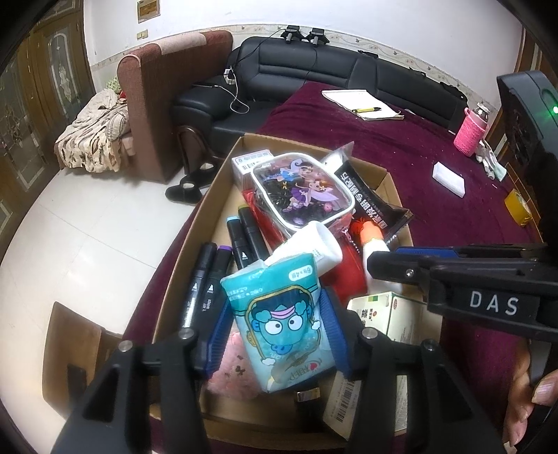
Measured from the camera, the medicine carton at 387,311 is 4 in away.
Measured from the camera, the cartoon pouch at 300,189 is 7 in away.
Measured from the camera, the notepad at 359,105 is 19 in away.
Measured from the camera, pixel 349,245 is 7 in away.
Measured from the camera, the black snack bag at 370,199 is 7 in away.
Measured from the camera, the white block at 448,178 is 13 in away.
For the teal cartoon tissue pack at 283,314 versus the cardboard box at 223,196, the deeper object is the cardboard box.
